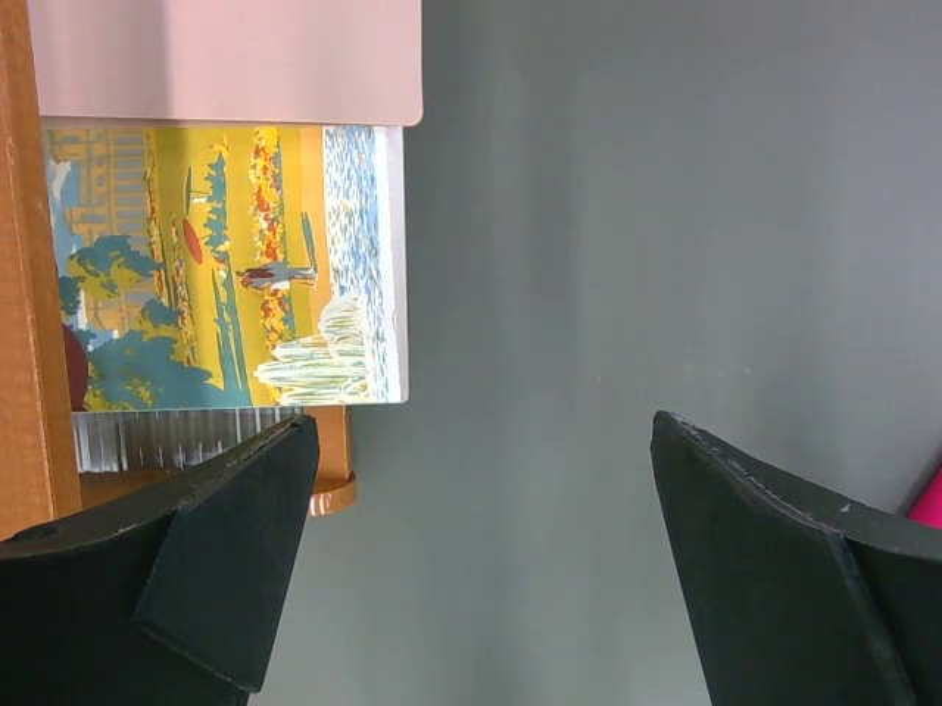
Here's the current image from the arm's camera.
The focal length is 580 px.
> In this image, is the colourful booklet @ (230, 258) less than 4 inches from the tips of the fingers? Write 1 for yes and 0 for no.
0
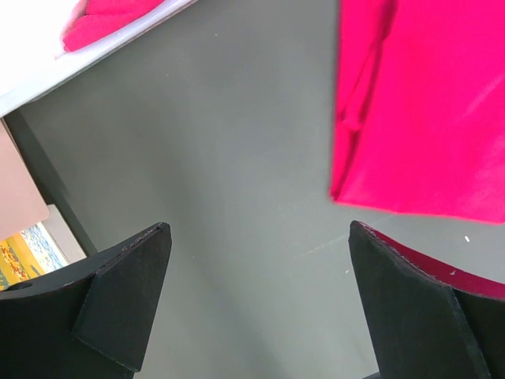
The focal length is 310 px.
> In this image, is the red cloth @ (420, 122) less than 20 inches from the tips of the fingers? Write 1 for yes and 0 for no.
1
